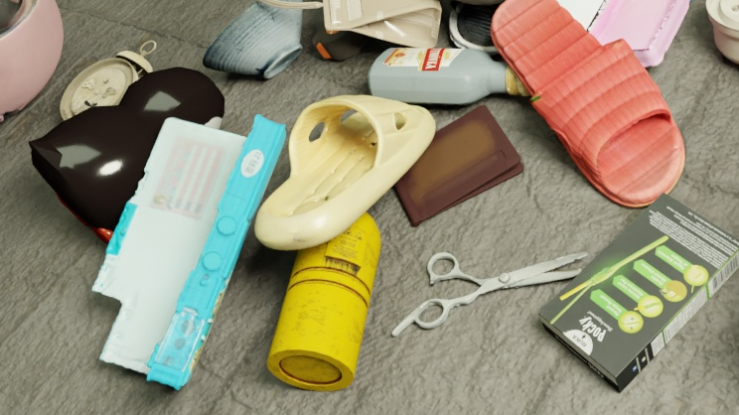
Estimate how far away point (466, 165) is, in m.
0.852
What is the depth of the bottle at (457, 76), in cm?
91.4
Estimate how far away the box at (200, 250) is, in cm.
79.4
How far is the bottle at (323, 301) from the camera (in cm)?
76.5
